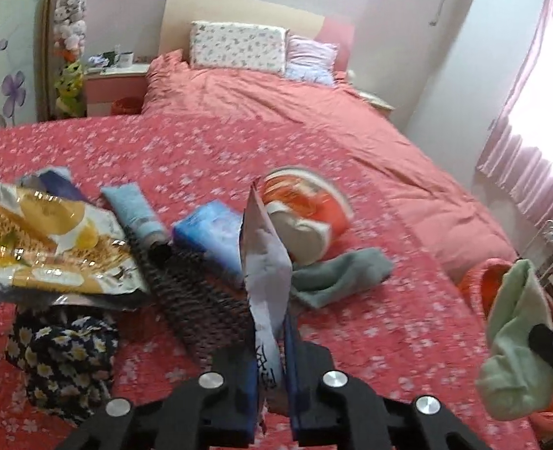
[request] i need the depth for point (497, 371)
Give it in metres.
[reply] Around 0.134 m.
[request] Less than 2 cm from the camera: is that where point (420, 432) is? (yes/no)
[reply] No.
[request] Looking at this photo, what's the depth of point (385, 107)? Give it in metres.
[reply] Around 2.301 m.
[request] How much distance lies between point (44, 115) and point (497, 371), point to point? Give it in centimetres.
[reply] Around 248.6 cm.
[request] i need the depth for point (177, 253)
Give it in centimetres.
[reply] Around 21.0 cm.
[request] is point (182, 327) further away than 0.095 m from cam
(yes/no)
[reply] Yes.
